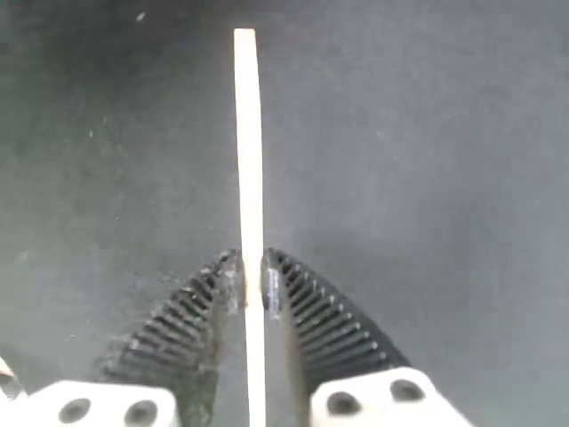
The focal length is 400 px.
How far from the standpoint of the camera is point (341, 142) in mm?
167

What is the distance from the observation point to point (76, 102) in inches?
6.26

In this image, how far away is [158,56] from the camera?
15.2cm

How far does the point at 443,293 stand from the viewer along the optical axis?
0.204m

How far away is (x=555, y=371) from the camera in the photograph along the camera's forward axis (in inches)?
9.30

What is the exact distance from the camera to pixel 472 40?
152 mm

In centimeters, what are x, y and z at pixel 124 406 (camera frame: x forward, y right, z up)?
(7.2, -2.8, -3.6)

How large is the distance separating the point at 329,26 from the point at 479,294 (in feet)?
0.492

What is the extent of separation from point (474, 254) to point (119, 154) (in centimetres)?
16.8

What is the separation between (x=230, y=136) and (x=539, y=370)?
22.2 centimetres

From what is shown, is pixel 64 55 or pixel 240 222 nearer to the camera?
pixel 64 55

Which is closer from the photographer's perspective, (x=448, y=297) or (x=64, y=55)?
(x=64, y=55)

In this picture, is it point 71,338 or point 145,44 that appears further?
point 71,338

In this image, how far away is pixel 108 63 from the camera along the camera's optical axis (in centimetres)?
15.3

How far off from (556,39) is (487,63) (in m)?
0.028

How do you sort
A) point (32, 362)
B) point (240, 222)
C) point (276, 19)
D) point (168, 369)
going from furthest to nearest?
point (32, 362) > point (240, 222) > point (276, 19) > point (168, 369)

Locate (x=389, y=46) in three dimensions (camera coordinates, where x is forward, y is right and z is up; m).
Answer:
(0.152, 0.041, 0.060)

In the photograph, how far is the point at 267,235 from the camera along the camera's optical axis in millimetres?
184

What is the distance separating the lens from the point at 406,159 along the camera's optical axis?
171 millimetres

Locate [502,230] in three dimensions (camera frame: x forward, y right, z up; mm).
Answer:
(190, 104, -11)

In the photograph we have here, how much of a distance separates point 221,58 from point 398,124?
75mm

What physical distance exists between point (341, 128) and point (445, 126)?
0.140ft

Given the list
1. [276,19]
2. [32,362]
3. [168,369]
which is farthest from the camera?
[32,362]
